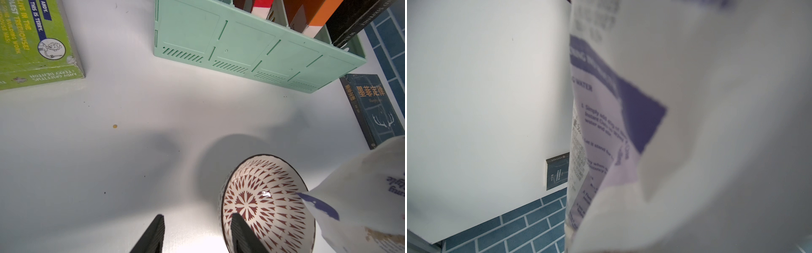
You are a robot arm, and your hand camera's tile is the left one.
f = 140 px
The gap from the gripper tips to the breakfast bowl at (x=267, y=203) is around 138 mm.
